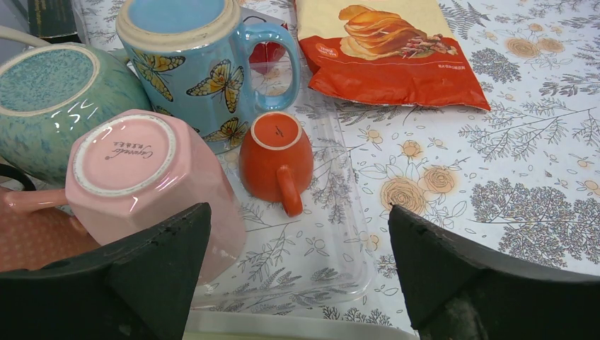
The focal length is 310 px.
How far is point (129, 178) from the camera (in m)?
0.14
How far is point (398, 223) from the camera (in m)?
0.13
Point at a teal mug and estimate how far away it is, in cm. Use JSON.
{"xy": [49, 92], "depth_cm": 20.3}
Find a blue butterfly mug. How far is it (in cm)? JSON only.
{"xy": [191, 64], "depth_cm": 19.7}
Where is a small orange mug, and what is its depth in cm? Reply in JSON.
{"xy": [275, 159], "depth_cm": 22.0}
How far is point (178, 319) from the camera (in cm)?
11.4
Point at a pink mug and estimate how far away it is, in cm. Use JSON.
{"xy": [134, 176], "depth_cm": 13.8}
